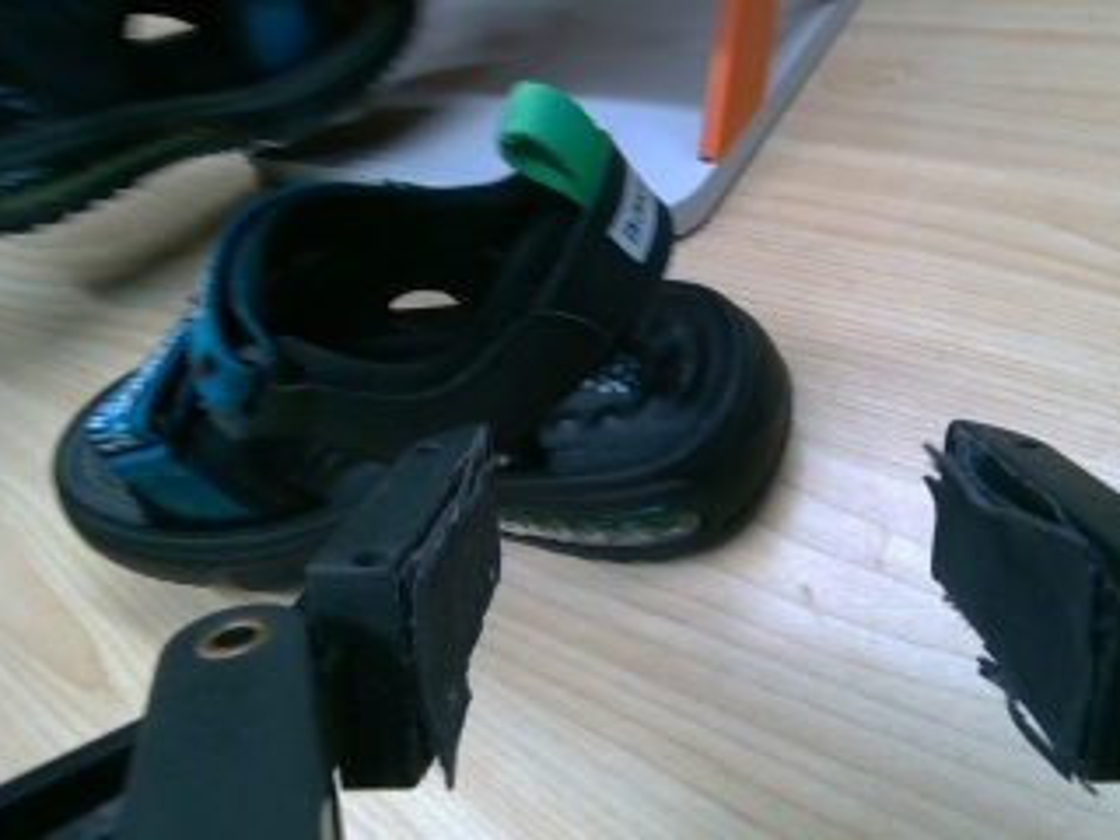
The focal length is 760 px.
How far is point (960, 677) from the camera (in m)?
0.154
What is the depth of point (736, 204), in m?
0.257
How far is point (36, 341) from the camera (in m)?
0.309
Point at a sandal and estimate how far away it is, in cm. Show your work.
Location: (197, 467)
Opposite edges: (155, 351), (745, 311)
Span in pixels = √((745 − 155)² + (351 − 311)²) = 591 px
Actual span ≈ 13.7 cm
Depth = focal length × actual span ÷ span in pixels = 760 × 13.7 ÷ 591 = 17.6 cm
